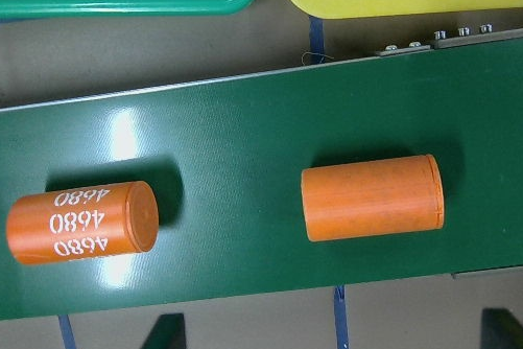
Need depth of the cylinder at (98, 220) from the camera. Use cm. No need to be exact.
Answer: Around 30 cm.
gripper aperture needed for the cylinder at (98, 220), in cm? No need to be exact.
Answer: I'd estimate 4 cm.
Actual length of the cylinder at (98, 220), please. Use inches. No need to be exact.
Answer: Probably 4 in.
